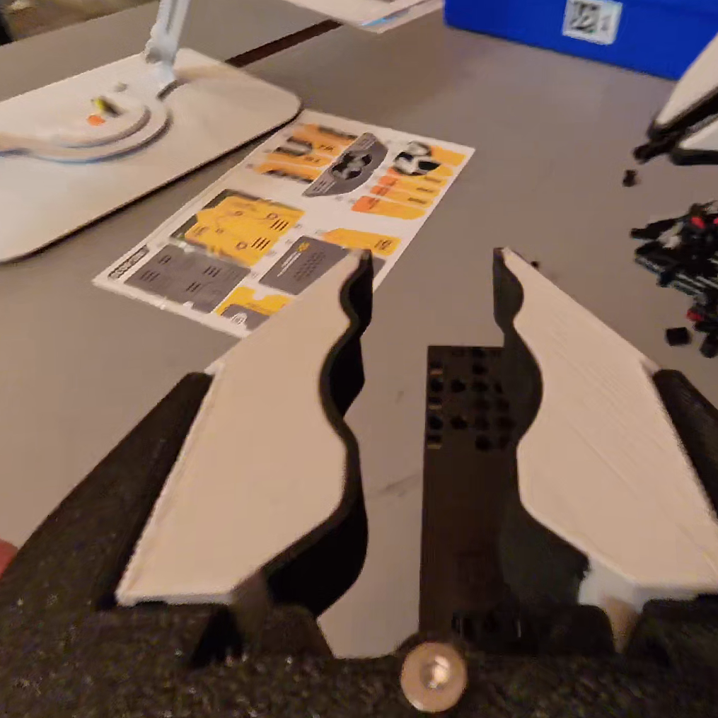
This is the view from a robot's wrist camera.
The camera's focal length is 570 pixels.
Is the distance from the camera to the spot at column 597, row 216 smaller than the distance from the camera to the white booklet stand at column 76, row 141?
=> Yes
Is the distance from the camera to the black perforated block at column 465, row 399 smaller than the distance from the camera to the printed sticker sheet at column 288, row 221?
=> Yes
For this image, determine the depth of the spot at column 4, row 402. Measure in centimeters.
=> 25.6 cm
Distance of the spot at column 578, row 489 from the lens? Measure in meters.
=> 0.073 m
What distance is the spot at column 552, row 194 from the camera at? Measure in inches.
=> 12.5 in
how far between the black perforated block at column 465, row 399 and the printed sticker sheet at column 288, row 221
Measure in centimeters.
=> 16.3 cm
